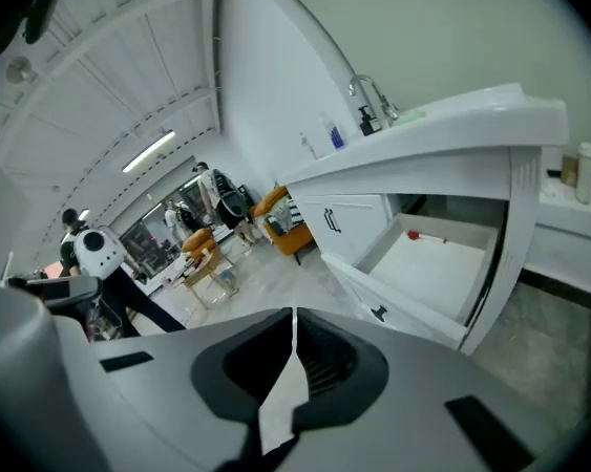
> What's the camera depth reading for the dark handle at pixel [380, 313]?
The estimated depth of the dark handle at pixel [380, 313] from the camera is 0.271 meters.
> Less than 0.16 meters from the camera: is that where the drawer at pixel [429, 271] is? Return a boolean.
false
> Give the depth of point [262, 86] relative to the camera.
Point [262, 86] is at a depth of 1.179 meters.
